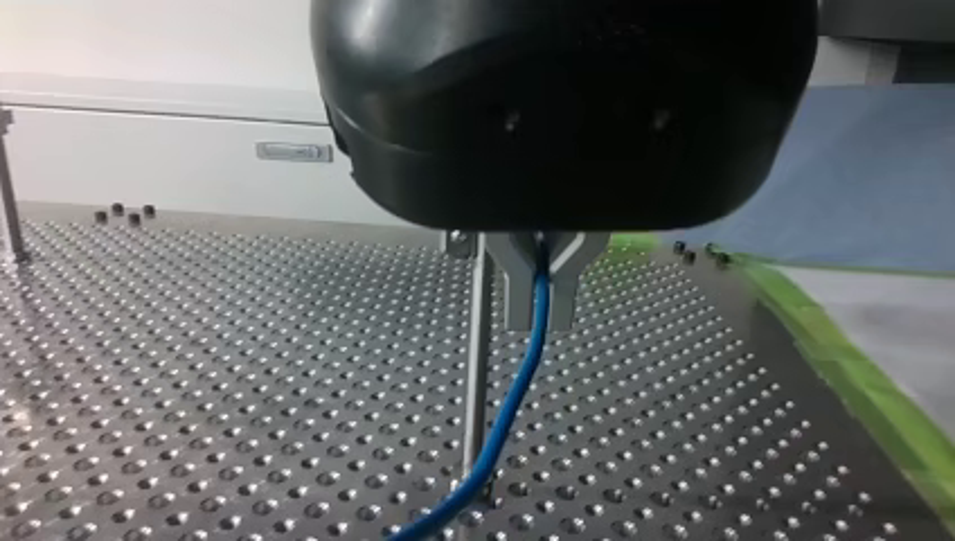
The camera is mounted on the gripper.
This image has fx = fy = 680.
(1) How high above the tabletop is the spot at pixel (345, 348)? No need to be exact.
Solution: approximately 0 cm
